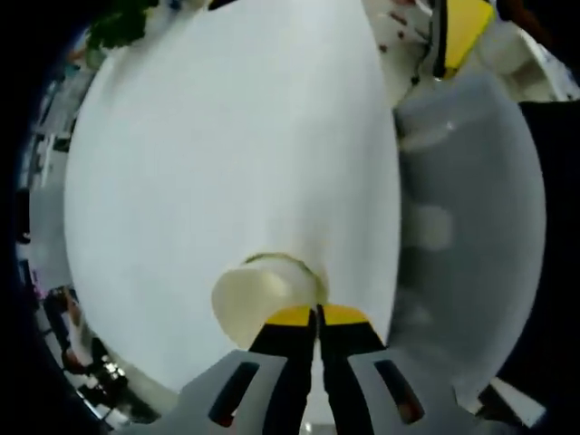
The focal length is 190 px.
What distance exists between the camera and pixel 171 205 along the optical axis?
0.768 ft

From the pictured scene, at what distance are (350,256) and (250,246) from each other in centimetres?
12.4

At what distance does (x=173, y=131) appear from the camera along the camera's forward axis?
22.5cm

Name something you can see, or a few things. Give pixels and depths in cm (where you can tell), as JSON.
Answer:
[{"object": "paper cup", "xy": [258, 299], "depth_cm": 9.8}, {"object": "grey chair", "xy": [471, 208], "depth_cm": 16.3}, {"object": "plant", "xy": [122, 24]}, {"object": "counter", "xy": [227, 154], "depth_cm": 22.5}]

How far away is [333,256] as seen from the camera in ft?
0.751

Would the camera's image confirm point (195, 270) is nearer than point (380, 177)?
No

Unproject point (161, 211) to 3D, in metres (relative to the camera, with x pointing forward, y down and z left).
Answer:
(0.236, -0.017, 0.229)

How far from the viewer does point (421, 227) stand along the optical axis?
8.80 inches

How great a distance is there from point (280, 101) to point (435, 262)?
29.4 cm

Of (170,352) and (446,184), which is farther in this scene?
(170,352)

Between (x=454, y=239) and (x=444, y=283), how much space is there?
0.198ft

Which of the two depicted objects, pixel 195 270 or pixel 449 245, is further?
pixel 195 270

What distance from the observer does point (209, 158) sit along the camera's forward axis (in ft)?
0.741

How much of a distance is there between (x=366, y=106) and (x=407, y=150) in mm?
80

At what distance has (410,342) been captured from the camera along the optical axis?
0.749 feet

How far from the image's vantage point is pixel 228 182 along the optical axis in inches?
8.96

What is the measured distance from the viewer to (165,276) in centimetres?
24.5

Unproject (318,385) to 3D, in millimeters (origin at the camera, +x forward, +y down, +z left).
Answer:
(248, 285, -17)
